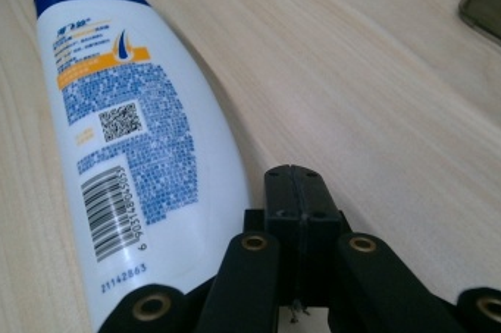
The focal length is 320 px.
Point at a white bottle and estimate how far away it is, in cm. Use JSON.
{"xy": [156, 178], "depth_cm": 10.7}
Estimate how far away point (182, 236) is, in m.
0.086
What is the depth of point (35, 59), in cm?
17.4
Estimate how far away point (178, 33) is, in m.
0.170
